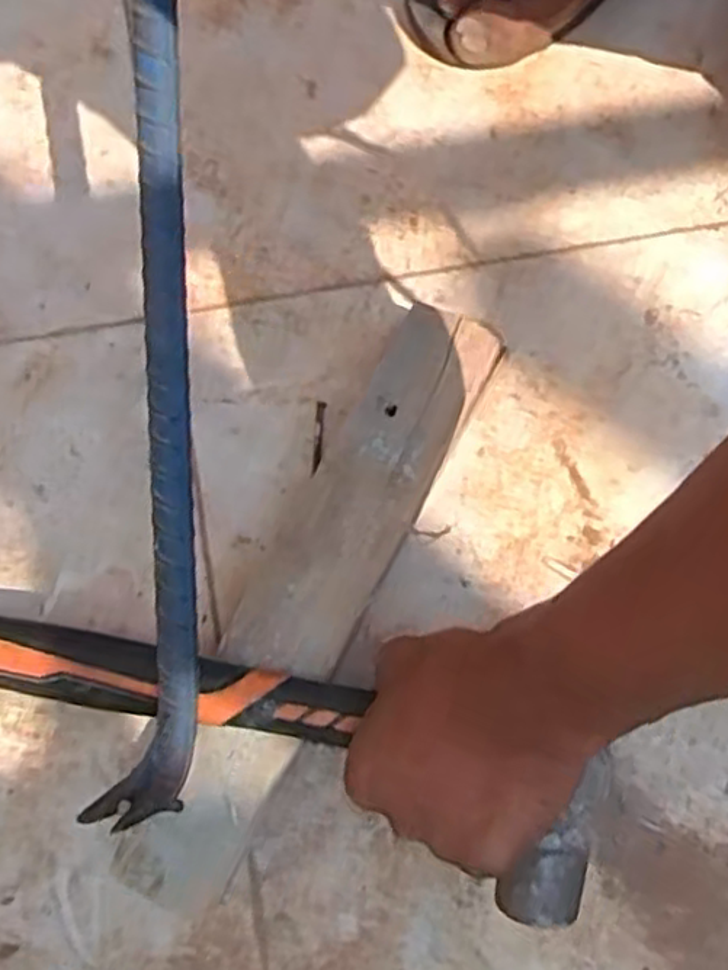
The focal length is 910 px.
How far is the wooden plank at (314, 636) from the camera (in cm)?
46.8
